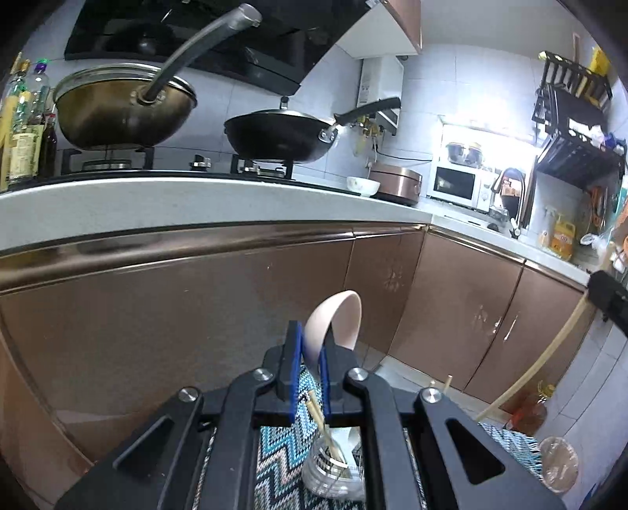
is the point at [418, 204] further away than 600 mm from cam yes
The point at [471, 222] nearer to the lens than the point at [225, 136]? no
Are the camera and the point at [454, 256] separated by more than 580 mm? yes
Give the depth of the point at [502, 347] relative to the camera. In millimeters, please. Just the number. 732
closest to cam between the point at [279, 393] and the point at [181, 82]? point at [279, 393]
